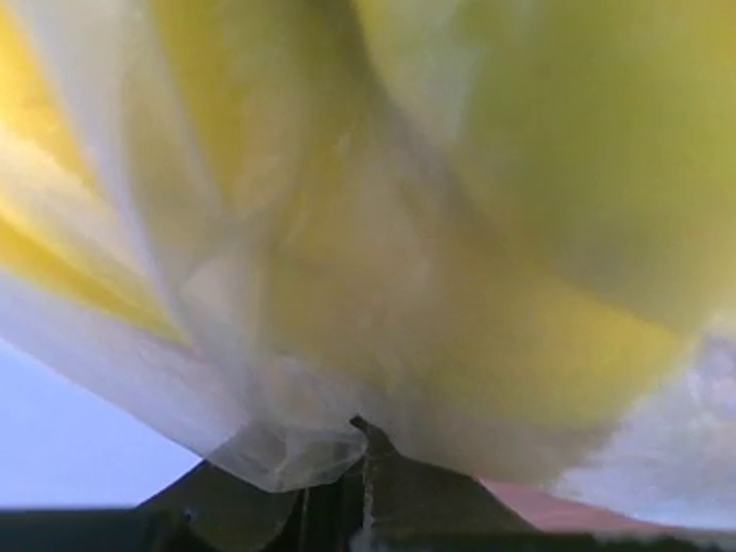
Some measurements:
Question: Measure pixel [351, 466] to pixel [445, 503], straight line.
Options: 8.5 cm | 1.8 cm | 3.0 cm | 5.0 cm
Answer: 1.8 cm

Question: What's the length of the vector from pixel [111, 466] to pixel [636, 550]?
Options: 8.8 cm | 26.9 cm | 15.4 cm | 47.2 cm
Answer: 26.9 cm

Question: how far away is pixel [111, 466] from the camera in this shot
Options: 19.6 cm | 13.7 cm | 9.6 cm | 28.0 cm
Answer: 28.0 cm

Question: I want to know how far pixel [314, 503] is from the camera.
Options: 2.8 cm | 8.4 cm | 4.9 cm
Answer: 8.4 cm

